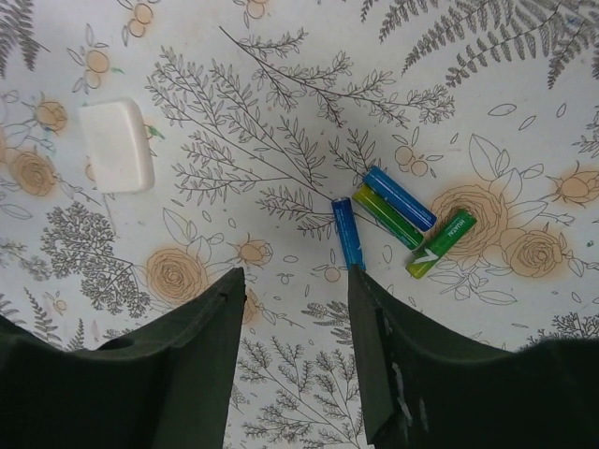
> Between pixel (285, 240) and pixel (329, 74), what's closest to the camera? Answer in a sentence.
Of pixel (329, 74) and pixel (285, 240), the one nearer the lens is pixel (329, 74).
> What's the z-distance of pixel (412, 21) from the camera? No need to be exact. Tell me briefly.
The camera's distance to pixel (412, 21) comes out to 17 centimetres.
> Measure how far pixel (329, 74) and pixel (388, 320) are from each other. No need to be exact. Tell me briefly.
The distance separating pixel (329, 74) and pixel (388, 320) is roughly 13 centimetres.
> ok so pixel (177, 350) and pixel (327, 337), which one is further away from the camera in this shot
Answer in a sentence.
From the camera's viewpoint, the farther of pixel (177, 350) and pixel (327, 337) is pixel (327, 337).
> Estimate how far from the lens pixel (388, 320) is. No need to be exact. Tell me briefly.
Pixel (388, 320) is at a depth of 9 centimetres.
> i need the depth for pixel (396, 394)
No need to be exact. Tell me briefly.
In camera coordinates, pixel (396, 394) has a depth of 8 centimetres.
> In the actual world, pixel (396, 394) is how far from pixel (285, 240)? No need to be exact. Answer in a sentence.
The direct distance between pixel (396, 394) and pixel (285, 240) works out to 14 centimetres.
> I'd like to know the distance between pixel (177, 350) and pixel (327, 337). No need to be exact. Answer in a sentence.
A straight line from pixel (177, 350) to pixel (327, 337) would be 17 centimetres long.
